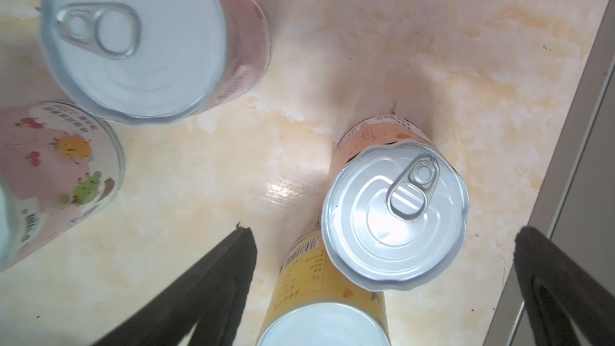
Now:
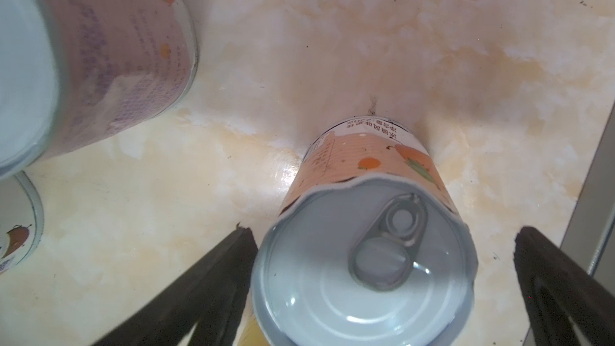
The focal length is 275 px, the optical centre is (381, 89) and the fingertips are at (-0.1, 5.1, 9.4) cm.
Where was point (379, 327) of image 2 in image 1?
[400, 251]
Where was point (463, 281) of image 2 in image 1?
[459, 220]
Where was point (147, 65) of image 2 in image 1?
[251, 60]
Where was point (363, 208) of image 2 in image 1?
[399, 162]
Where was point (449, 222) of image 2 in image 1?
[453, 178]
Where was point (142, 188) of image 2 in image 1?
[209, 157]
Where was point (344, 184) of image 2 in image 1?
[390, 145]
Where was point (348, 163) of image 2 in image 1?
[388, 135]
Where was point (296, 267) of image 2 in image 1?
[351, 200]
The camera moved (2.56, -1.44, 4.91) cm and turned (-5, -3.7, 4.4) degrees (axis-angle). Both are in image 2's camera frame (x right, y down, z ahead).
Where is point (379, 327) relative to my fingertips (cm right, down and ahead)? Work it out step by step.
In image 1: (400, 251)
Lens distortion: small
With the camera's turn undone = (400, 251) rotated by (5, 3.7, -4.4) degrees = (428, 219)
Parallax in y = 219 - 327 = -108 px
Pixels from centre = 219 - 89 = 130 px
Depth = (focal length * move down - pixels from centre * move ahead) / parallax = (275 * (-1.44) - 130 * 4.91) / (-108) = (-396 - 638.3) / (-108) = -1034.3 / (-108) = 9.6 cm
Right of the camera: about -0.1 cm
Down from the camera: about 7.8 cm
Offset = (right, down, depth) - fingertips = (-0.1, 7.8, 9.6) - (-0.1, 5.1, 9.4) = (0.0, 2.7, 0.2) cm
If I closed now, would that point be between the fingertips? no
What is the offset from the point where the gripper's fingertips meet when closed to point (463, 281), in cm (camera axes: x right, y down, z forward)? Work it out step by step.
In image 1: (459, 220)
Lens distortion: small
With the camera's turn undone = (459, 220) rotated by (5, 3.7, -4.4) degrees = (484, 187)
Parallax in y = 187 - 281 = -94 px
Pixels from centre = 187 - 89 = 98 px
Depth = (focal length * move down - pixels from centre * move ahead) / parallax = (275 * (-1.44) - 98 * 4.91) / (-94) = (-396 - 481.18) / (-94) = -877.18 / (-94) = 9.3 cm
Right of the camera: about 2.8 cm
Down from the camera: about 6.1 cm
Offset = (right, down, depth) - fingertips = (2.8, 6.1, 9.3) - (-0.1, 5.1, 9.4) = (2.9, 1.0, -0.1) cm
If I closed now, would that point be between the fingertips? maybe
